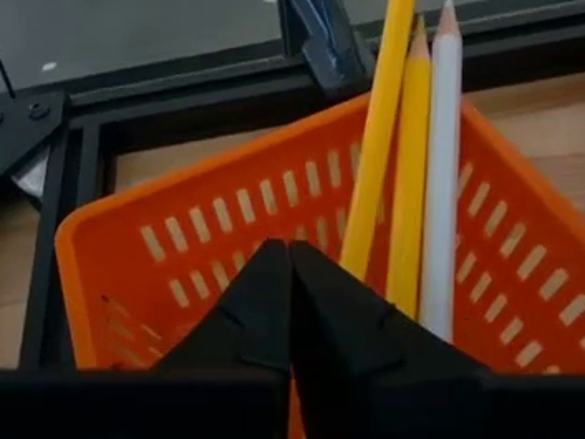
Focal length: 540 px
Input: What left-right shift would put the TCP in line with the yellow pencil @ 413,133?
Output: 31 mm right
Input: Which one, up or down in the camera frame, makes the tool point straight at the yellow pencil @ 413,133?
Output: up
